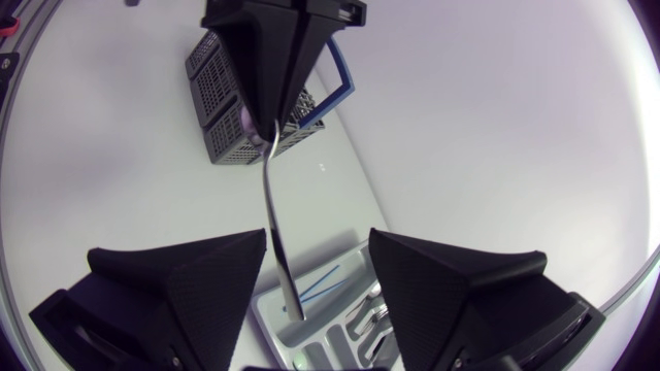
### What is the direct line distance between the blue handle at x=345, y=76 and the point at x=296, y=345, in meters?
About 0.344 m.

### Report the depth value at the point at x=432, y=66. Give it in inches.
About 25.8 in.

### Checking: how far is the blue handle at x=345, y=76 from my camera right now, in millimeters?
About 268 mm.

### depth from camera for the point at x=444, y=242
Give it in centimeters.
About 67.3 cm.

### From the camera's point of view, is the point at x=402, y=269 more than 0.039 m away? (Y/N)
Y.

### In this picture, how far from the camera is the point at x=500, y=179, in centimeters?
About 57.4 cm.

